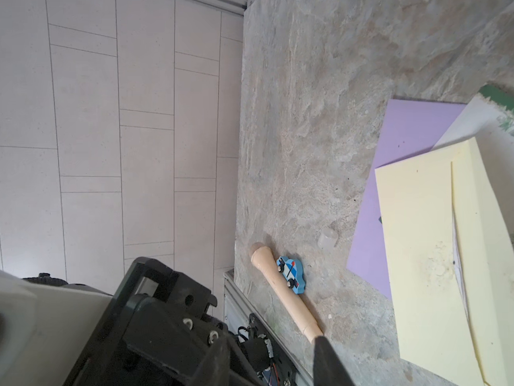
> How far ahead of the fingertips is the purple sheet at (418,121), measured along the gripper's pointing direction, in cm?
23.6 cm.
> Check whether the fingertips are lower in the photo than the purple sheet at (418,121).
Yes.
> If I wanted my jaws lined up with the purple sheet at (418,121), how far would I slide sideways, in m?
Right by 0.172 m.
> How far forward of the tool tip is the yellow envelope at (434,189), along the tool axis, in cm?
18.6 cm.
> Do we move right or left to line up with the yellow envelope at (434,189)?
Right.
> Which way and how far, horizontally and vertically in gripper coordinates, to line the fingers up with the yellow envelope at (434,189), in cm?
Right by 17.6 cm, then down by 2.6 cm.
